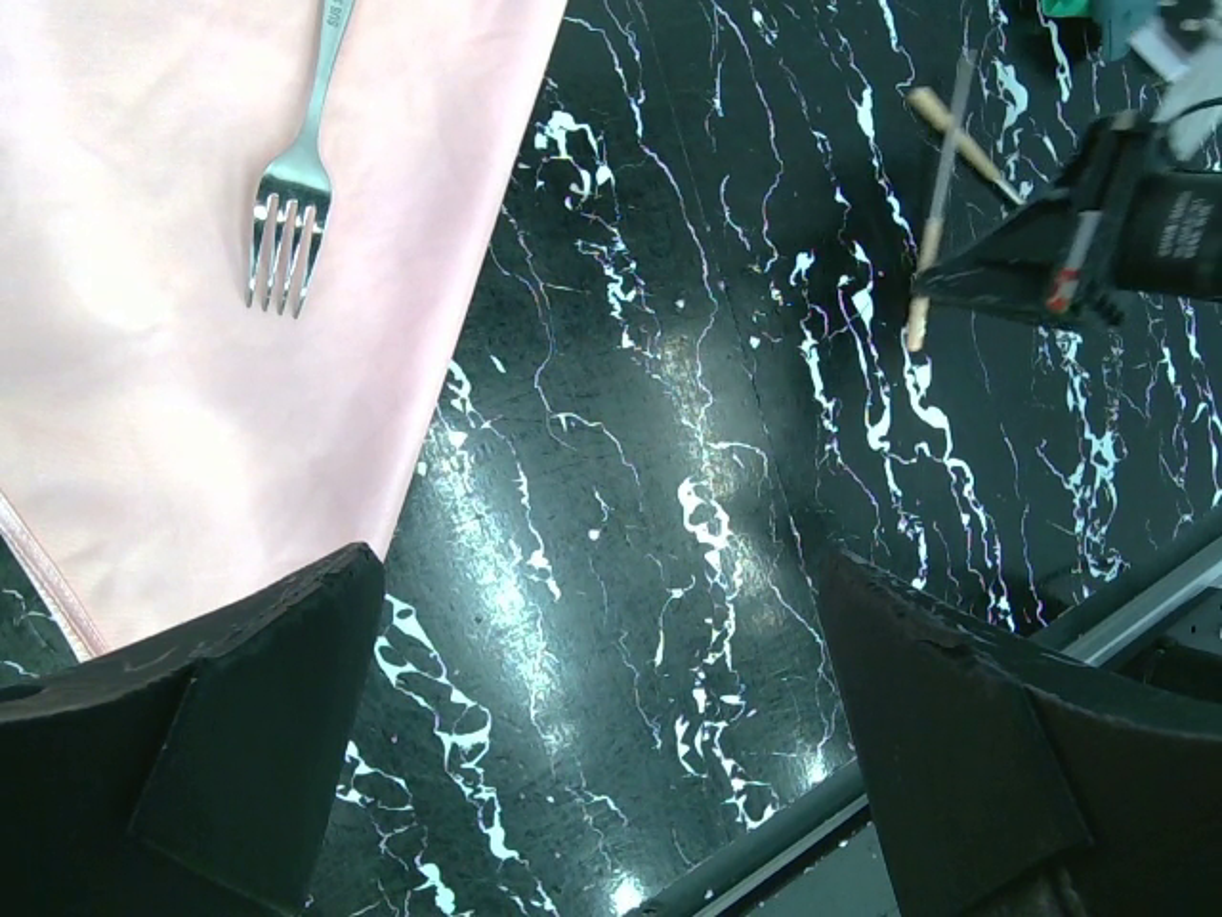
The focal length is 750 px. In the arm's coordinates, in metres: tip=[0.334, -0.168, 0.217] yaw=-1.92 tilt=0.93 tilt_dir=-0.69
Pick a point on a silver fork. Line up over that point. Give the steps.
Silver fork: pixel (294, 186)
Going straight down, the gripper lands at: (421, 502)
Error right in the picture ≈ -0.055 m
Error up in the picture ≈ 0.129 m
Picture right, in the arm's axes = (cos(yaw), sin(yaw)) = (cos(-1.92), sin(-1.92)) = (-0.342, -0.940)
Picture up, in the arm's axes = (-sin(yaw), cos(yaw)) = (0.940, -0.342)
Move = error right × picture right + error up × picture up = -0.055 × (-0.342, -0.940) + 0.129 × (0.940, -0.342) = (0.140, 0.008) m
Target = tip + move = (0.334, -0.168) + (0.140, 0.008) = (0.474, -0.160) m
Distance to move = √(0.140² + 0.008²) = 0.140 m
Already lined up (within 0.02 m)? 0.140 ≥ 0.02, so no
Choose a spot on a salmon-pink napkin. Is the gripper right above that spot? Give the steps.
Salmon-pink napkin: pixel (197, 444)
Going straight down, the gripper lands at: (421, 502)
Error right in the picture ≈ -0.090 m
Error up in the picture ≈ 0.025 m
Picture right, in the arm's axes = (cos(yaw), sin(yaw)) = (cos(-1.92), sin(-1.92)) = (-0.342, -0.940)
Picture up, in the arm's axes = (-sin(yaw), cos(yaw)) = (0.940, -0.342)
Move = error right × picture right + error up × picture up = -0.090 × (-0.342, -0.940) + 0.025 × (0.940, -0.342) = (0.054, 0.076) m
Target = tip + move = (0.334, -0.168) + (0.054, 0.076) = (0.388, -0.092) m
Distance to move = √(0.054² + 0.076²) = 0.093 m
Lined up (within 0.02 m)? 0.093 ≥ 0.02, so no
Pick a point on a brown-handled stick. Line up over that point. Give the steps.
Brown-handled stick: pixel (923, 100)
Going straight down, the gripper lands at: (421, 502)
Error right in the picture ≈ 0.291 m
Error up in the picture ≈ 0.240 m
Picture right, in the arm's axes = (cos(yaw), sin(yaw)) = (cos(-1.92), sin(-1.92)) = (-0.342, -0.940)
Picture up, in the arm's axes = (-sin(yaw), cos(yaw)) = (0.940, -0.342)
Move = error right × picture right + error up × picture up = 0.291 × (-0.342, -0.940) + 0.240 × (0.940, -0.342) = (0.126, -0.356) m
Target = tip + move = (0.334, -0.168) + (0.126, -0.356) = (0.460, -0.524) m
Distance to move = √(0.126² + (-0.356)²) = 0.378 m
Already lined up (within 0.02 m)? 0.378 ≥ 0.02, so no
